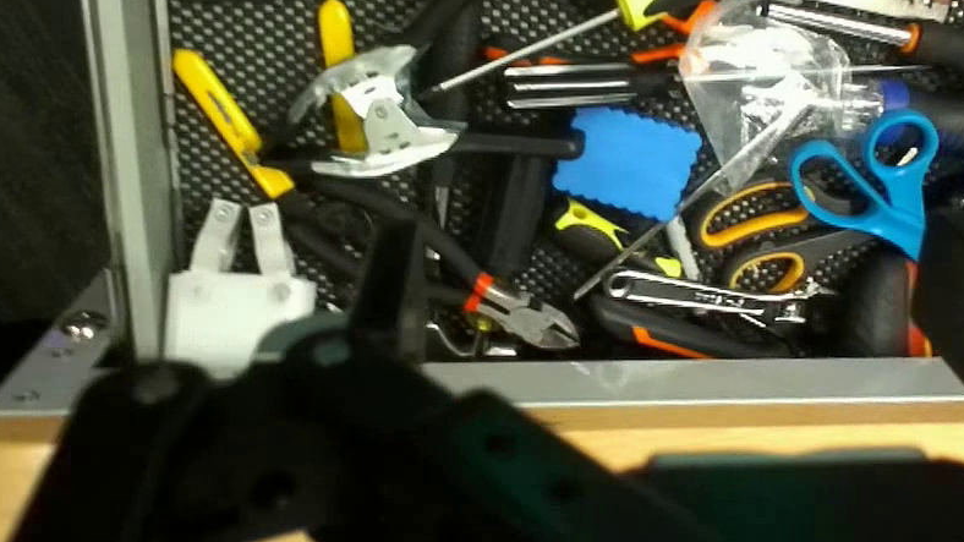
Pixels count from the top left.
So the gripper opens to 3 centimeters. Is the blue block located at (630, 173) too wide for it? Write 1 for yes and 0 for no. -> 1
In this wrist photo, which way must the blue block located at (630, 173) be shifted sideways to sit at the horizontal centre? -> left
